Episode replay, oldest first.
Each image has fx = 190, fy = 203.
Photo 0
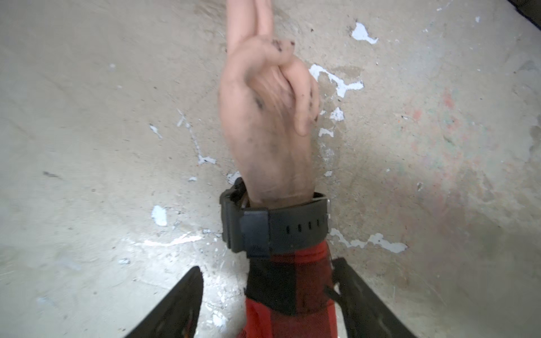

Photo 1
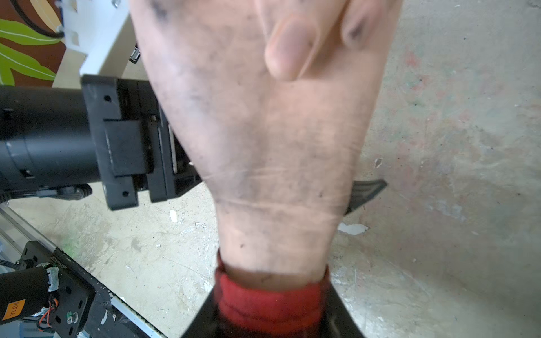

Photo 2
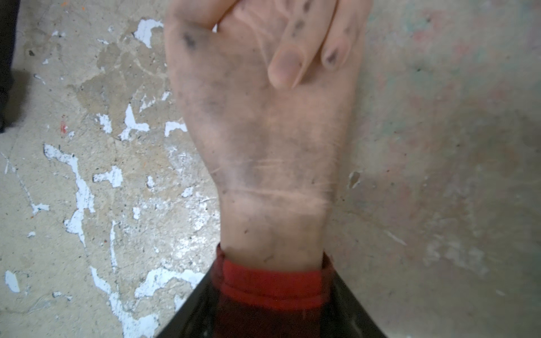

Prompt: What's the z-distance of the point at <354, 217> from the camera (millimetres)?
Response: 106 mm.

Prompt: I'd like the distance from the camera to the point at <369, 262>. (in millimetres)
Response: 106 mm.

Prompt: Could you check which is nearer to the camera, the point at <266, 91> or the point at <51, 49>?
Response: The point at <266, 91>.

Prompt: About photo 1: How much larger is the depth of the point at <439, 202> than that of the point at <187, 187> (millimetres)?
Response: 44 mm.

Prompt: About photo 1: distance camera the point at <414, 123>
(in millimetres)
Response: 184 mm.

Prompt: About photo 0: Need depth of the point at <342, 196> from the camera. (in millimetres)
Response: 189 mm.

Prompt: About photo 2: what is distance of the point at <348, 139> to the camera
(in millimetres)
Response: 107 mm.

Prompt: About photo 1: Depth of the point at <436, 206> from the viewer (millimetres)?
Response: 168 mm.

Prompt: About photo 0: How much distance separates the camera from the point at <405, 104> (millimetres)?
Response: 211 mm.

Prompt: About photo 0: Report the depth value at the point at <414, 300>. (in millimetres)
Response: 185 mm.

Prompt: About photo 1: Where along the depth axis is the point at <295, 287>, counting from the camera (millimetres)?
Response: 66 mm.

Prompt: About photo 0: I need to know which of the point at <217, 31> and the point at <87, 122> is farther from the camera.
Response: The point at <217, 31>.

